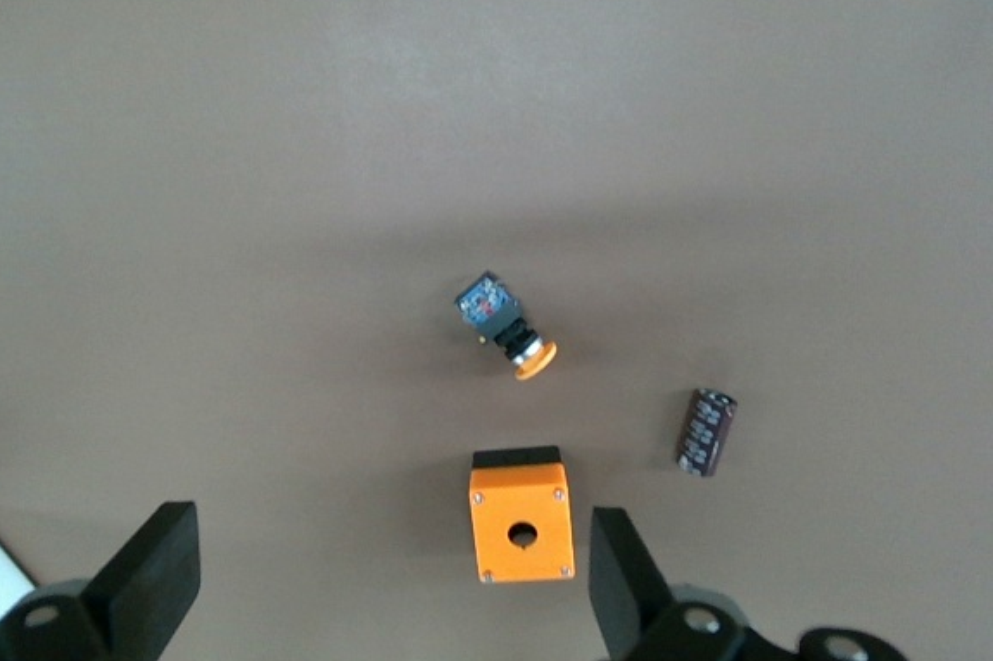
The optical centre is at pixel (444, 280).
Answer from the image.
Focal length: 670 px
The small dark cylinder's position minus the fingertip position, in camera axes x right, y up, z backward, units of inches: what is it? (8.2, -2.2, -13.2)
From the gripper's fingertips, what is the position of the orange-capped button, in inches? Axes: x right, y up, z backward. (2.2, 1.1, -12.8)
